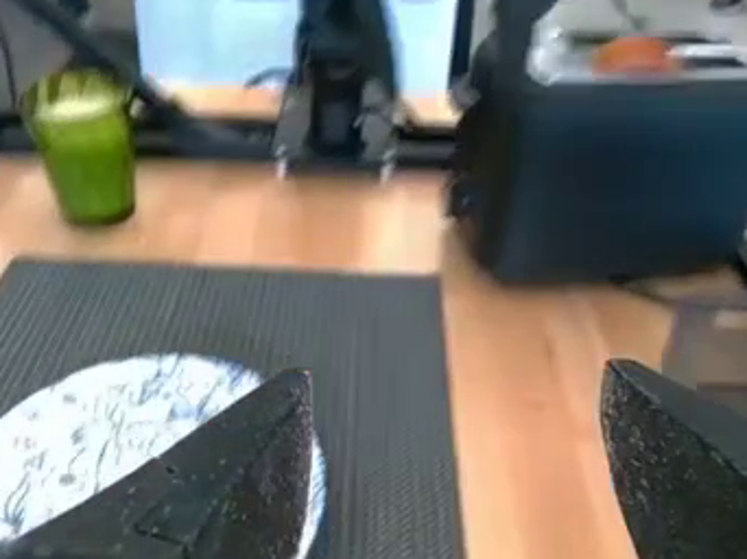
you're the gripper. is the plate seen at [127, 407] less than 16 cm from your fingertips? Yes or no? Answer: no
